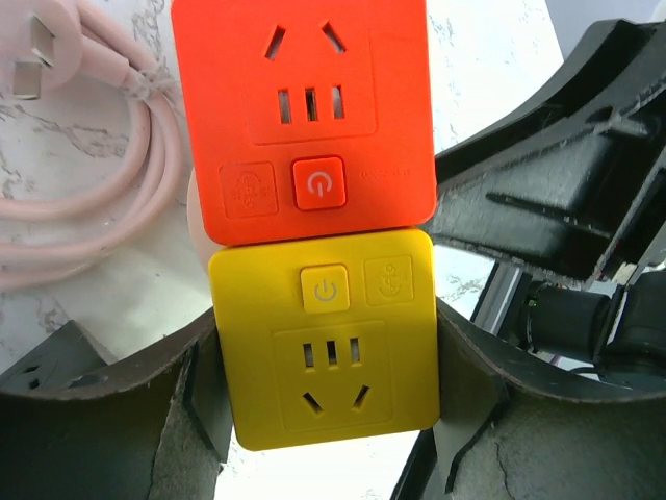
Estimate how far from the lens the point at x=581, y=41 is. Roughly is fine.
~18 centimeters.

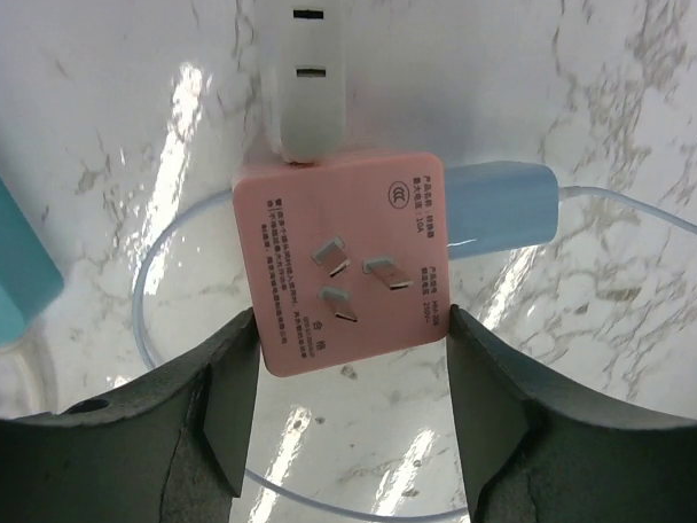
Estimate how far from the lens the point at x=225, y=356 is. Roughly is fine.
~11 centimeters.

